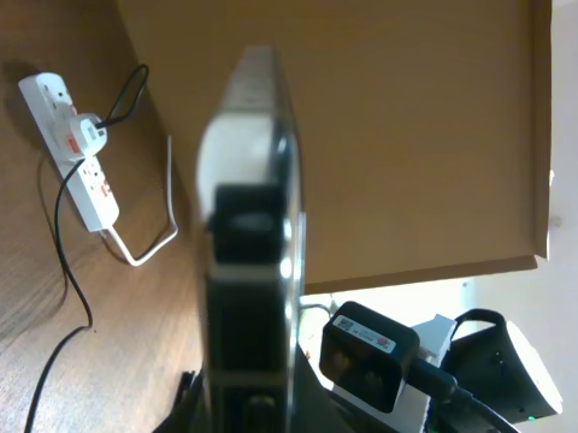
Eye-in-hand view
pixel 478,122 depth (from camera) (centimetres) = 82.0
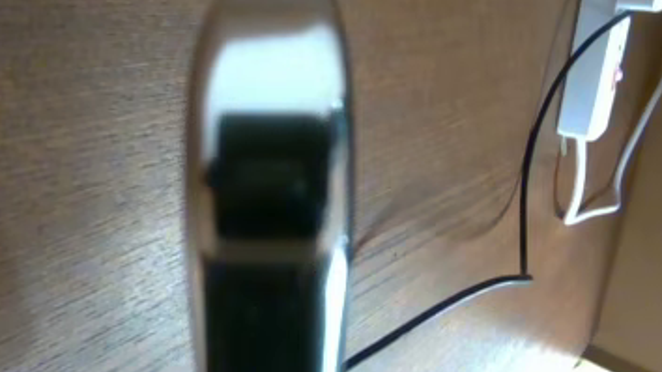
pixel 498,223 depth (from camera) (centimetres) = 43.1
